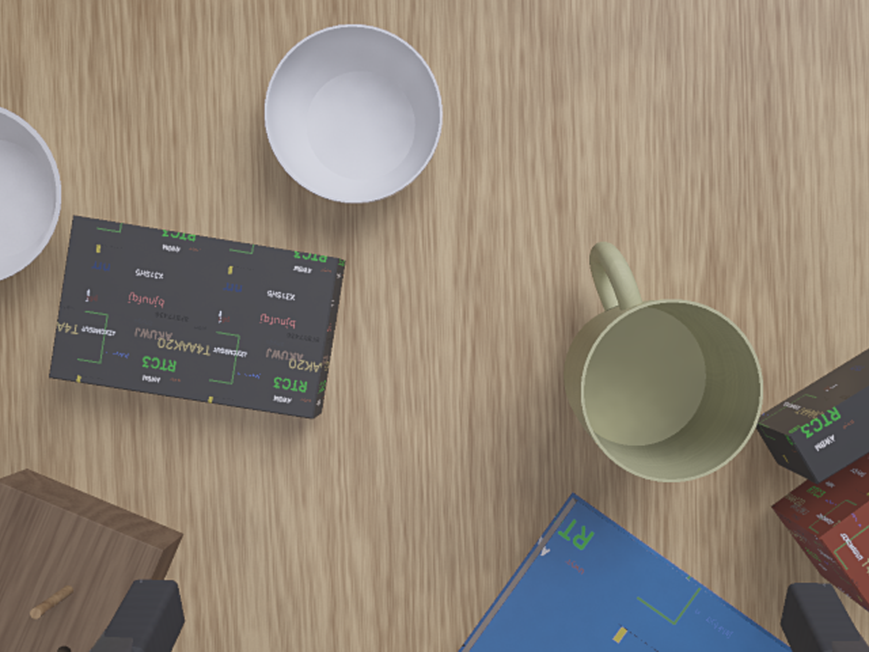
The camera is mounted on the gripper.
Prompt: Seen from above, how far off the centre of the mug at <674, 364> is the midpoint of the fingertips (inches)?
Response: 3.2 inches

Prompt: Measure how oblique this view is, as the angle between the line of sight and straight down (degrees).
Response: 3°

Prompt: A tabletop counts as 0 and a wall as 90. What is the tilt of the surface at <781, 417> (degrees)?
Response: 90°

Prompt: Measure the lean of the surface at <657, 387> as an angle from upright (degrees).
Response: 90°

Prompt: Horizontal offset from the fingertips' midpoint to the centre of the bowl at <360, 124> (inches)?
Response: 5.8 inches

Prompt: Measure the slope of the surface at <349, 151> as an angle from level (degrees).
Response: 0°

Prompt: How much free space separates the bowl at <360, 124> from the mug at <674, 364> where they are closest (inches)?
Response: 3.4 inches

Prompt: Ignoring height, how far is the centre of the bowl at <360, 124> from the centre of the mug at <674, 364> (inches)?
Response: 7.3 inches

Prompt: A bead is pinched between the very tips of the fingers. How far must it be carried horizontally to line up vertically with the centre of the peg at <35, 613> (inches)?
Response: 8.2 inches

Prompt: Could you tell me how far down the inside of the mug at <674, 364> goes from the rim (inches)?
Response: 2.8 inches

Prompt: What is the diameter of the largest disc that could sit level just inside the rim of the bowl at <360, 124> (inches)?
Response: 3.1 inches

